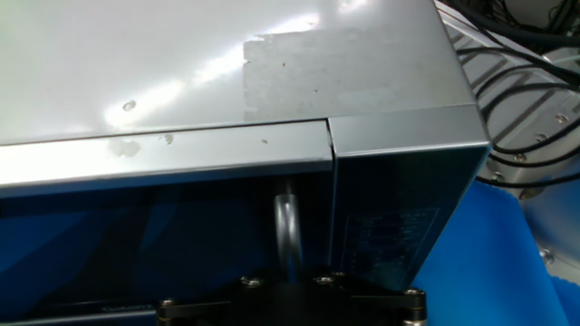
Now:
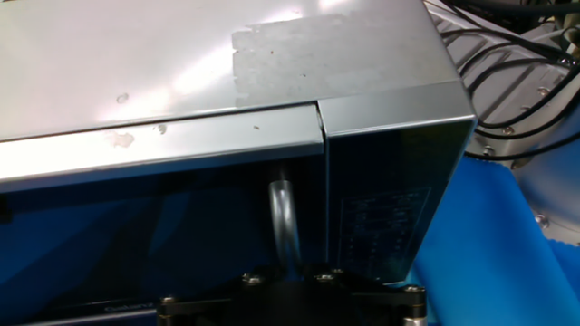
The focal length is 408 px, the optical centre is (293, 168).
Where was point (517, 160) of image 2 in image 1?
[526, 190]
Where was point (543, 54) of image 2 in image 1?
[565, 79]
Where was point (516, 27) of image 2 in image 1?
[538, 49]
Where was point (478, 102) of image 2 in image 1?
[492, 126]
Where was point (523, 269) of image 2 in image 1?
[523, 305]
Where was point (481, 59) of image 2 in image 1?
[499, 80]
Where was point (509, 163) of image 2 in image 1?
[518, 192]
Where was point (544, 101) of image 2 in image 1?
[563, 133]
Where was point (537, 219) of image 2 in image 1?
[542, 253]
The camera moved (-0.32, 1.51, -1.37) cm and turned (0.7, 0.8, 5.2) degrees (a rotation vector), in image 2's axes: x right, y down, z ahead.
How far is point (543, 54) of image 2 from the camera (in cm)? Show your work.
Match in image 1: (565, 79)
Lens distortion: small
With the camera's turn undone = (565, 79) rotated by (-0.7, -0.8, -5.2) degrees = (547, 61)
Parallax in y = 61 - 54 = 7 px, too small to triangulate
Depth ≈ 58.6 cm
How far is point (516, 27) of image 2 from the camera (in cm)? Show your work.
Match in image 1: (538, 49)
Lens distortion: small
With the camera's turn undone = (538, 49) rotated by (-0.7, -0.8, -5.2) degrees = (518, 34)
Parallax in y = 34 - 27 = 7 px, too small to triangulate
Depth ≈ 67.0 cm
